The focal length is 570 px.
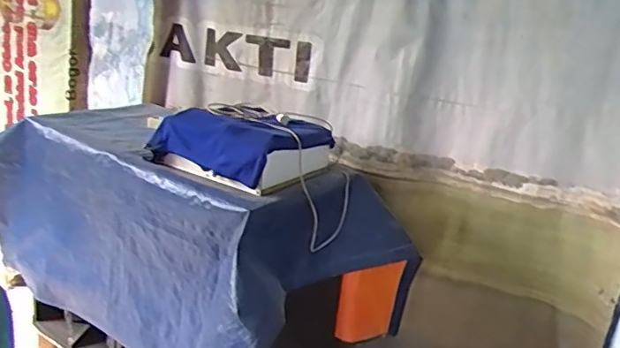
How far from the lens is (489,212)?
2.096 meters

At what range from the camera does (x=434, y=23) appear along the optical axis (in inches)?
81.96

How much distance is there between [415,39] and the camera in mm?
2117

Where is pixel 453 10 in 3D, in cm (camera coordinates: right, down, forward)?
(51.0, -58.3, 202.9)

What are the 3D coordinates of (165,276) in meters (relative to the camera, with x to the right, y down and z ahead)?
(-0.457, 0.325, 1.805)

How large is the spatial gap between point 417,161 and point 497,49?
0.491 m

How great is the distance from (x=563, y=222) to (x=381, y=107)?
30.19 inches

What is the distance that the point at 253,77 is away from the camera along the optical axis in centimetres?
246.4

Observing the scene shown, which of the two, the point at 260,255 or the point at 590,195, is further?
the point at 590,195

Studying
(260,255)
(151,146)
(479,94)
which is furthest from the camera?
(479,94)

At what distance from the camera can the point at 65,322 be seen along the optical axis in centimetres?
227.6

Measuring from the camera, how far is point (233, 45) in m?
2.450

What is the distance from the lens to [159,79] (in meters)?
2.829

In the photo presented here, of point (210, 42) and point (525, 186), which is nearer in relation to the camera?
point (525, 186)

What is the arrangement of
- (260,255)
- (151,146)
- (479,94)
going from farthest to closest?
(479,94), (151,146), (260,255)

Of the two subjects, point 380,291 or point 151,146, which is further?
point 380,291

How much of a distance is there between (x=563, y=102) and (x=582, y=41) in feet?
0.668

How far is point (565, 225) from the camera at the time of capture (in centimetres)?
199.6

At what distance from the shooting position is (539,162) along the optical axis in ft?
6.496

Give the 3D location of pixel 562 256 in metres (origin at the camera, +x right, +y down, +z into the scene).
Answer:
(0.903, 0.296, 2.045)

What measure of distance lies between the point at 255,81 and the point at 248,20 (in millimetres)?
262

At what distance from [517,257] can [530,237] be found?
10.5 centimetres

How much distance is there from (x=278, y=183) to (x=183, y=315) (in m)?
0.517
